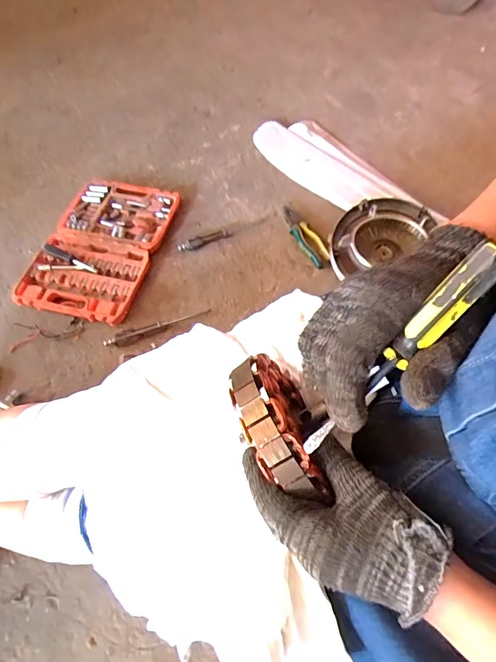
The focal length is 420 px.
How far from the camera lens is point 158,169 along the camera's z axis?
3.506ft

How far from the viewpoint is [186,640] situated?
0.36 metres

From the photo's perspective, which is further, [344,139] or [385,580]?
[344,139]

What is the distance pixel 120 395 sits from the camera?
459 millimetres

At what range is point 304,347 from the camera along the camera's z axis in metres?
0.28

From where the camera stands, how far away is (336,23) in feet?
4.82

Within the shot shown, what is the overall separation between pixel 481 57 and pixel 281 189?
91.7 cm

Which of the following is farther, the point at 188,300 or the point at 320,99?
the point at 320,99

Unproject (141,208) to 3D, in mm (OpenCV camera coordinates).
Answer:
(-247, -283, 966)

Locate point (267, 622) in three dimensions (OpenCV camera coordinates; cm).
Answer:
(1.4, 20.3, 29.2)

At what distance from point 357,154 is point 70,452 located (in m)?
0.97

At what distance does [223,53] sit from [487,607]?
145.8 cm

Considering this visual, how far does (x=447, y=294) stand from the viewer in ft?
0.74

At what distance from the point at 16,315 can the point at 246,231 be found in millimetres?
511

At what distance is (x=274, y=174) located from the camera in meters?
1.06

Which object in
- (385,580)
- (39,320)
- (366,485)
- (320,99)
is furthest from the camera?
(320,99)

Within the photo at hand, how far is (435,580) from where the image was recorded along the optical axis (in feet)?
0.80

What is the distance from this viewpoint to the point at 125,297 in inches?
33.10

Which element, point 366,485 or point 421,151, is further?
point 421,151

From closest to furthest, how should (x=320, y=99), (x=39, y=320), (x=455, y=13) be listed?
(x=39, y=320) → (x=320, y=99) → (x=455, y=13)

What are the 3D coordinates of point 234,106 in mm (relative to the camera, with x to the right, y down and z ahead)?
(-37, -629, 1177)

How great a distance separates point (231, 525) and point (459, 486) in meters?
0.18

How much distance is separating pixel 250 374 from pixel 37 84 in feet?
4.25
